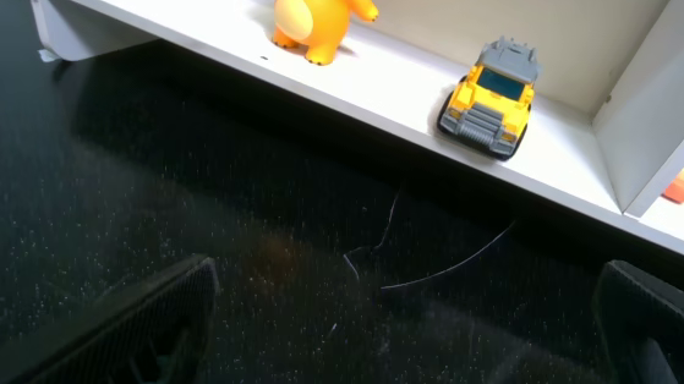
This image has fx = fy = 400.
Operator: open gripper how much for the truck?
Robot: approximately 55 mm
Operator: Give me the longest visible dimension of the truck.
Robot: approximately 88 mm
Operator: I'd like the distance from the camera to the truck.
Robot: approximately 279 mm
